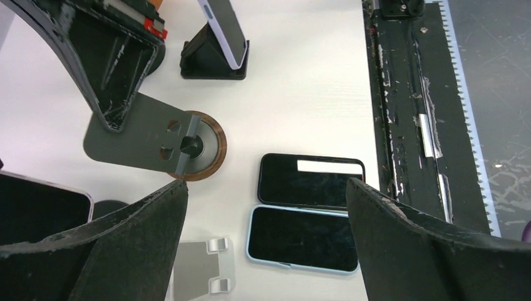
If the gripper's shell got scuffed by the dark phone at (45,209), which side, right or left in the camera's view, would the scuff most likely be on?

left

Compared with panning right, does panning the camera left carry less or more chance of the dark phone at (45,209) blocking the middle of the view?

more

